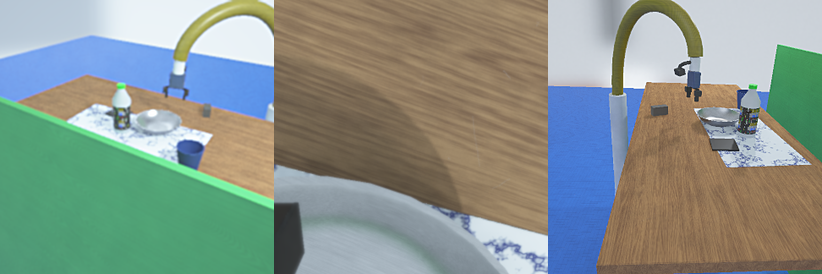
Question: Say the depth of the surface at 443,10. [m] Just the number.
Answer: 0.19

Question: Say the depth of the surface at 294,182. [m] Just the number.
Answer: 0.17

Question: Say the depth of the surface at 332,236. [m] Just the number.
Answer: 0.22

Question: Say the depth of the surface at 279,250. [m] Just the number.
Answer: 0.09

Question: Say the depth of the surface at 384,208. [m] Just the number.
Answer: 0.20

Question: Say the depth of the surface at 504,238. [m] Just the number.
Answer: 0.22

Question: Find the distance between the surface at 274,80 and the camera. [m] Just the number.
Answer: 0.20

